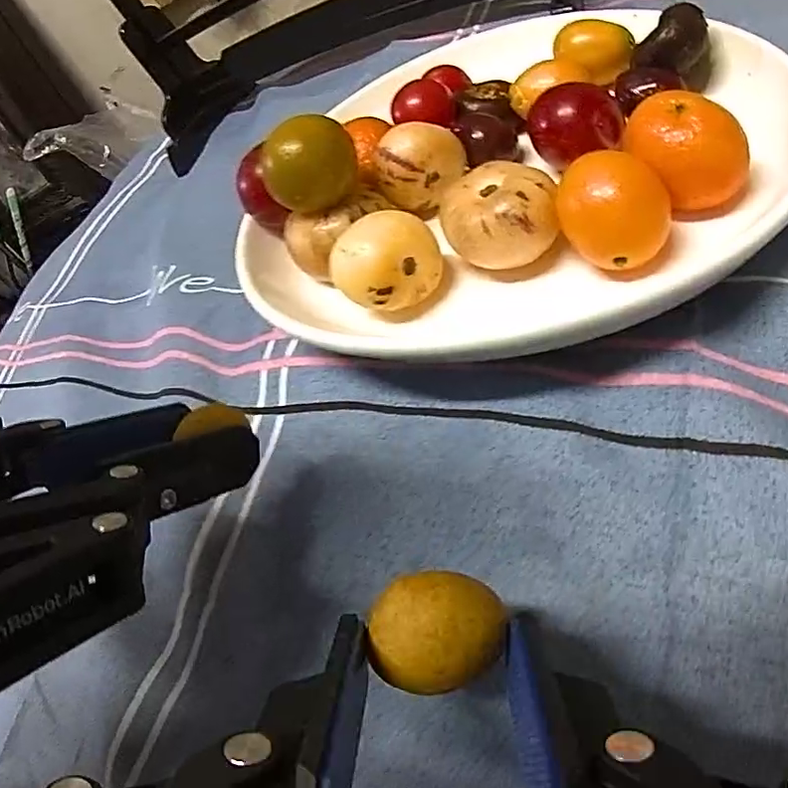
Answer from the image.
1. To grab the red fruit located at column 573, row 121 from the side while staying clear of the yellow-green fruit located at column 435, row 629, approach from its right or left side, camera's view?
Right.
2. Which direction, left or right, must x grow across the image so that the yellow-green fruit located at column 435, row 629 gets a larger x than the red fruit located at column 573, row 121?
Left.
